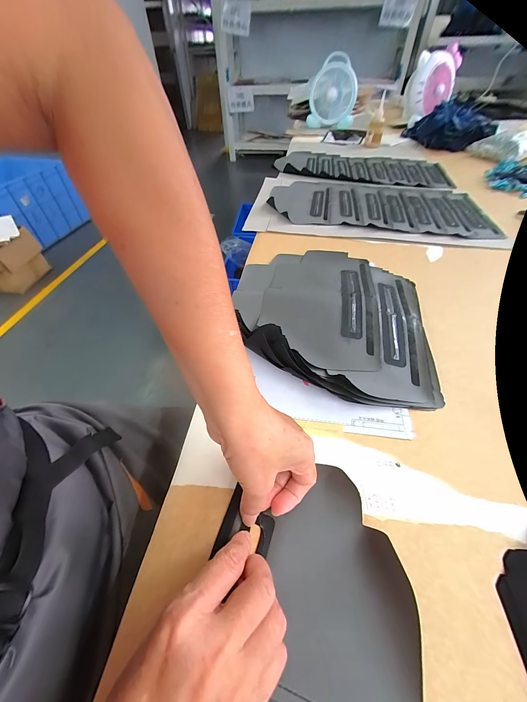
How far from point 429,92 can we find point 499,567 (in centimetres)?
159.2

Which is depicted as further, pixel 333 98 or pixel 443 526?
pixel 333 98

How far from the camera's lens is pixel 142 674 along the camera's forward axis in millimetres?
149

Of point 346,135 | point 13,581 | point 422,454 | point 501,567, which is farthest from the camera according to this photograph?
point 346,135

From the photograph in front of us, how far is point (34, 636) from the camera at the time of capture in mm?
191

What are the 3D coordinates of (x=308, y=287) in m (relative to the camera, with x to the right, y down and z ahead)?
(0.073, -0.104, 0.443)

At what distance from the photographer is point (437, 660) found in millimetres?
192

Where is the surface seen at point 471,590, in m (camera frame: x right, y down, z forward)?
(0.166, 0.191, 0.216)

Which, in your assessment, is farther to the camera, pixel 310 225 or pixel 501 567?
pixel 310 225

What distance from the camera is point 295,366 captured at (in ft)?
1.070

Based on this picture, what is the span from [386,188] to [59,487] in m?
0.960

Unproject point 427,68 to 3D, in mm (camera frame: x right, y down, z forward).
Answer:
(646, -1113, 1064)

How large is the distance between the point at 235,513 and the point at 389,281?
1.399 feet

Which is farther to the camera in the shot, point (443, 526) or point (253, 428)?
point (443, 526)

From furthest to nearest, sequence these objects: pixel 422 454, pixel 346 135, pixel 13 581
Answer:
pixel 346 135
pixel 422 454
pixel 13 581

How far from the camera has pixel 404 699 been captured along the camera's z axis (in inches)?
6.98

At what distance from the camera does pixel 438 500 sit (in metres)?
0.258

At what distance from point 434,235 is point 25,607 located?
0.809m

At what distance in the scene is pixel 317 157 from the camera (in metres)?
0.980

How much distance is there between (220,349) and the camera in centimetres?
17.1

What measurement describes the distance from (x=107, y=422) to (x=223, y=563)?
0.285m

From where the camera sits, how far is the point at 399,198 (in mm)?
735

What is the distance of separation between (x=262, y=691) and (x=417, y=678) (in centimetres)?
10.9
